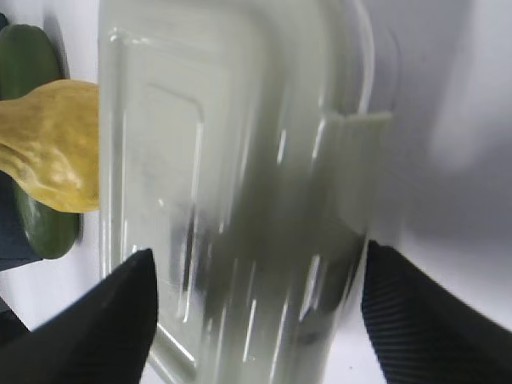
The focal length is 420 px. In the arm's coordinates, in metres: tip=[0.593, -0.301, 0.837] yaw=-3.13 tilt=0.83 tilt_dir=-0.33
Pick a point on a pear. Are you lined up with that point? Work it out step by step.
Pear: pixel (61, 149)
Going straight down, the gripper lands at: (261, 275)
Error right in the picture: about -0.141 m
Error up in the picture: about 0.030 m
Picture right, in the arm's axes = (cos(yaw), sin(yaw)) = (cos(-3.13), sin(-3.13)) = (-1.000, -0.012)
Picture up, in the arm's axes = (-sin(yaw), cos(yaw)) = (0.012, -1.000)
Move = error right * picture right + error up * picture up = -0.141 * (-1.000, -0.012) + 0.030 * (0.012, -1.000) = (0.141, -0.028) m
Goal = tip + move = (0.593, -0.301) + (0.141, -0.028) = (0.734, -0.329) m
Distance to move = sqrt(0.141^2 + (-0.028)^2) = 0.144 m
Lined up (within 0.02 m)? 0.144 >= 0.02, so no
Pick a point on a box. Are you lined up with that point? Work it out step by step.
Box: pixel (221, 187)
Going straight down, the gripper lands at: (261, 275)
Error right in the picture: about 0.000 m
Error up in the picture: about 0.028 m
Picture right, in the arm's axes = (cos(yaw), sin(yaw)) = (cos(-3.13), sin(-3.13)) = (-1.000, -0.012)
Picture up, in the arm's axes = (-sin(yaw), cos(yaw)) = (0.012, -1.000)
Move = error right * picture right + error up * picture up = 0.000 * (-1.000, -0.012) + 0.028 * (0.012, -1.000) = (0.000, -0.028) m
Goal = tip + move = (0.593, -0.301) + (0.000, -0.028) = (0.593, -0.329) m
Distance to move = sqrt(0.000^2 + (-0.028)^2) = 0.028 m
Lined up (within 0.02 m)? 0.028 >= 0.02, so no
